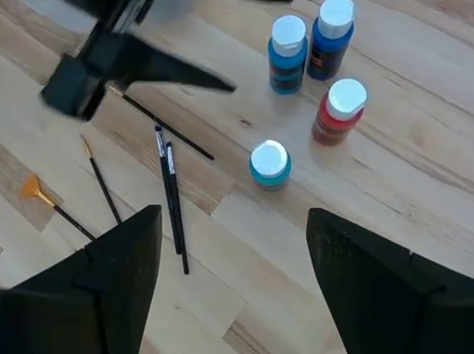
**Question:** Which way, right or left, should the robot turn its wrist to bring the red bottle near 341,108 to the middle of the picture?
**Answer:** Right

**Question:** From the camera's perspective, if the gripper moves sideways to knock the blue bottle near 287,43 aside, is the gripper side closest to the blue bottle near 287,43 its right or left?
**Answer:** Right

